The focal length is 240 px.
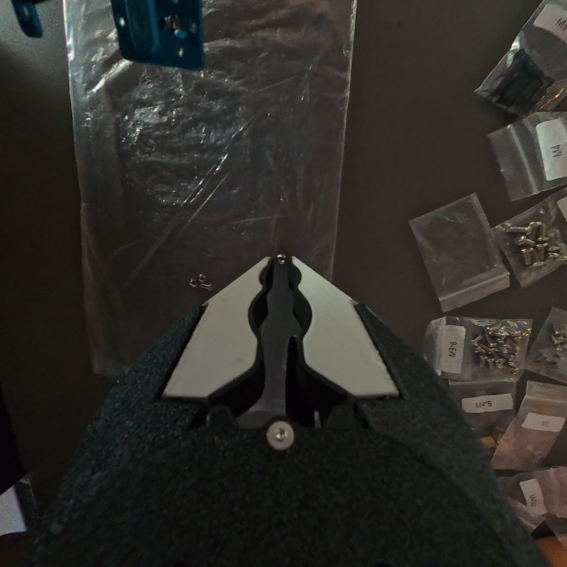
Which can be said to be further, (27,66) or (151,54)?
(27,66)

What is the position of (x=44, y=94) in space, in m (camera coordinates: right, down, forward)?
(-0.158, -0.125, 0.158)

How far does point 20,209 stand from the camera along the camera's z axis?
0.171 metres

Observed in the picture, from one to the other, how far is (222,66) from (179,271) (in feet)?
0.423

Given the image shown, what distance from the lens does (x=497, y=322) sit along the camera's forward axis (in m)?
0.145

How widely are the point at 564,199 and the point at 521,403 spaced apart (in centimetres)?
12.2

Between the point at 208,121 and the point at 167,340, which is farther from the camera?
the point at 208,121

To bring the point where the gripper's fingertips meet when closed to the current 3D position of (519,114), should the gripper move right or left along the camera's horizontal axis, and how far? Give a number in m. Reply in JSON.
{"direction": "right", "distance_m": 0.128}

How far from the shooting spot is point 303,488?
44 mm

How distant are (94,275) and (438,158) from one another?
0.238 metres

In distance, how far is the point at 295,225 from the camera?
0.152m

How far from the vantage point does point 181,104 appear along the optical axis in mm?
149

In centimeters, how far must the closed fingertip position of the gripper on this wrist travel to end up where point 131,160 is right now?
12.0

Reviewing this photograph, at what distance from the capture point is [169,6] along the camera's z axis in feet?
0.273

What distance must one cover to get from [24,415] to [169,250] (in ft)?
0.628

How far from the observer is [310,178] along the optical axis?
14.7 centimetres

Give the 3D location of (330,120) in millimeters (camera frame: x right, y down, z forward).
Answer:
(28, -97, 141)

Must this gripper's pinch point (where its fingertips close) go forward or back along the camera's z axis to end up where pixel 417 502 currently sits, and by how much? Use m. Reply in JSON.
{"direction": "back", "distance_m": 0.110}

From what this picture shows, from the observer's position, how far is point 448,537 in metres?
0.039

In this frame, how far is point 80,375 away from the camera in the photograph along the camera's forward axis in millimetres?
184

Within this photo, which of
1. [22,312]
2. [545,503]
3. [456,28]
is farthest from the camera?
[22,312]

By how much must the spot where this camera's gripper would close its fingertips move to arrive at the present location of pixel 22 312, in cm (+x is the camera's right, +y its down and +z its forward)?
(-20.0, 3.7, 3.0)

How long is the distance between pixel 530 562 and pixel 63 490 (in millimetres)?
84

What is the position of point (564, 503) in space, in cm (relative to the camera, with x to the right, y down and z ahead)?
(17.9, 14.0, 15.1)

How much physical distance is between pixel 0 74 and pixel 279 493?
0.932 feet

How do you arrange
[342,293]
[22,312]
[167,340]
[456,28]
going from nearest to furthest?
[167,340] → [342,293] → [456,28] → [22,312]
